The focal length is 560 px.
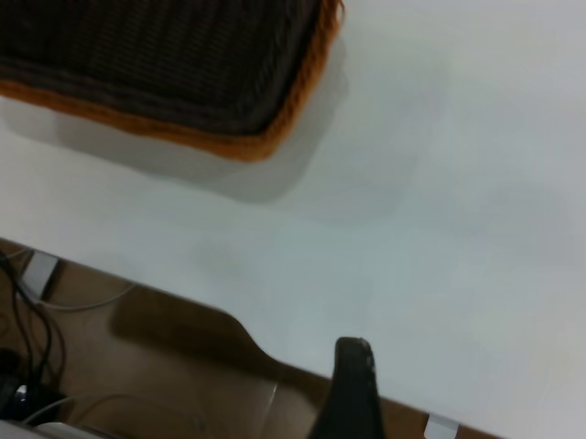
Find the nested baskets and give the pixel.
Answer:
(183, 83)

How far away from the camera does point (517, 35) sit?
530mm

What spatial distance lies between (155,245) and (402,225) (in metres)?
0.217

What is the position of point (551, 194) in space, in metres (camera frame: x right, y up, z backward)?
(0.225, 0.026, -0.480)

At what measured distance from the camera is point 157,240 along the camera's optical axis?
493 millimetres

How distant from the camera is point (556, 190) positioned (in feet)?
1.577

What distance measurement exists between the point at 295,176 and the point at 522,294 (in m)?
0.215

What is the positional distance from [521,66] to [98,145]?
0.401 m

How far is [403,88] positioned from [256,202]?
0.573 ft

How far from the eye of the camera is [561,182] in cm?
48.3

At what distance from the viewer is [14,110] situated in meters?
0.548

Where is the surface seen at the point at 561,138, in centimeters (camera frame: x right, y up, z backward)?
(24.1, 7.6, -49.5)

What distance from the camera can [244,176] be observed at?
0.507m

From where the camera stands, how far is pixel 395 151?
50.3cm

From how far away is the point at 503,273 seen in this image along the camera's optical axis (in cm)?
46.2
